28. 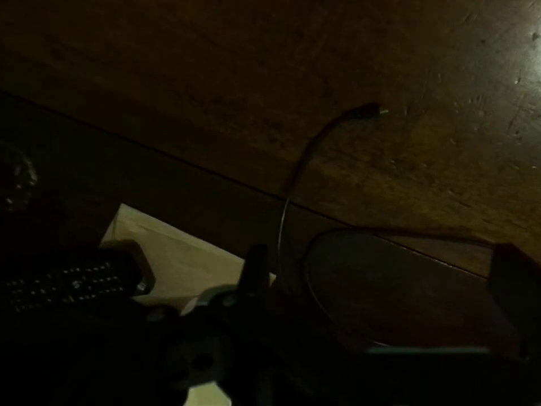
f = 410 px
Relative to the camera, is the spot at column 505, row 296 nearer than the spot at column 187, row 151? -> Yep.
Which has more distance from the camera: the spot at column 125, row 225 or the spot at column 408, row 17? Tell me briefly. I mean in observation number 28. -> Probably the spot at column 125, row 225.
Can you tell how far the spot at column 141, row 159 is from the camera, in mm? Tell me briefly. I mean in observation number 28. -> 388 mm.
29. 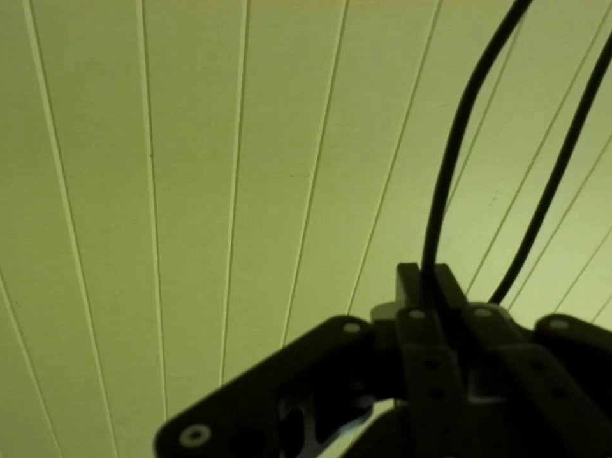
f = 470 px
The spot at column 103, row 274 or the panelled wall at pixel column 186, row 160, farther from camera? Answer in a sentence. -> That would be the spot at column 103, row 274.
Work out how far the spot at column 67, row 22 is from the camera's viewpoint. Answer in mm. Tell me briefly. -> Looks like 385 mm.
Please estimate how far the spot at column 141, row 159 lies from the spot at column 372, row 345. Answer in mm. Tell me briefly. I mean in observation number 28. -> roughly 321 mm
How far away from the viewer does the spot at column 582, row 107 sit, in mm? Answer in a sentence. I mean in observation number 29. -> It's roughly 455 mm from the lens.
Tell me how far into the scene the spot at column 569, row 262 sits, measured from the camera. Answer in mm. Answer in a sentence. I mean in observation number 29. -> It's about 585 mm away.
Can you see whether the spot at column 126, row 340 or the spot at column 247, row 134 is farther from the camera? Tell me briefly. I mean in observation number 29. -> Probably the spot at column 126, row 340.
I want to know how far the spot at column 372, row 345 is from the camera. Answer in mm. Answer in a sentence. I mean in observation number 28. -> Its depth is about 467 mm.
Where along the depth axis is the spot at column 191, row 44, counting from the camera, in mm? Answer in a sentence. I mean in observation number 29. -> Its depth is about 399 mm.
